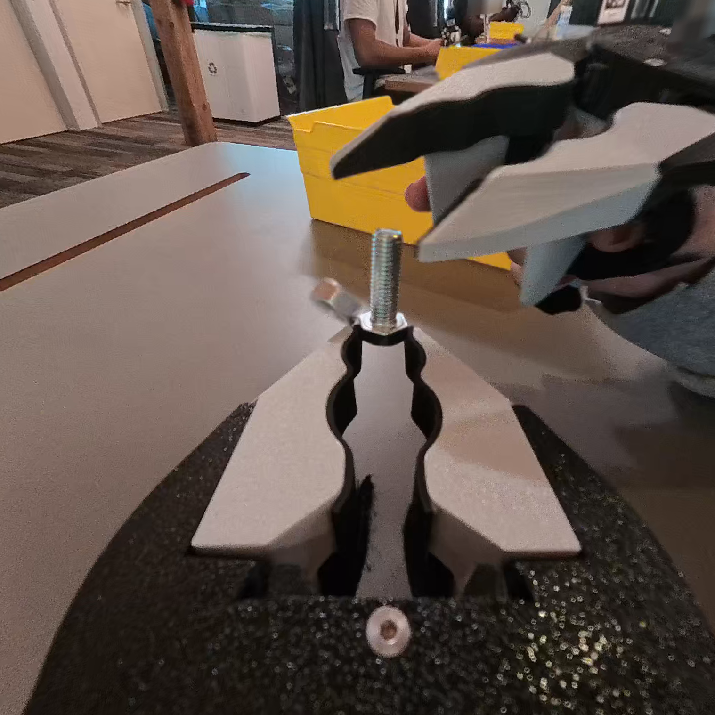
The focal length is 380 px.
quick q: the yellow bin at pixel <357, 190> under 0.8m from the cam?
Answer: Yep
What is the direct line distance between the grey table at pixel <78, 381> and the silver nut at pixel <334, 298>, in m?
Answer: 0.177m
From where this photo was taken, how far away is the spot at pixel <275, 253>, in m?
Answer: 0.394m
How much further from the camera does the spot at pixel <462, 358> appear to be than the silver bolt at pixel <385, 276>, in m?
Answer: 0.148m
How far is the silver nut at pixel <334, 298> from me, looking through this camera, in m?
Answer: 0.307m
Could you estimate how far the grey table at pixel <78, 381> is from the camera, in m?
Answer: 0.253m
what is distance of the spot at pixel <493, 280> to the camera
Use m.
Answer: 0.352m
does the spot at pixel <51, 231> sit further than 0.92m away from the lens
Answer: Nope
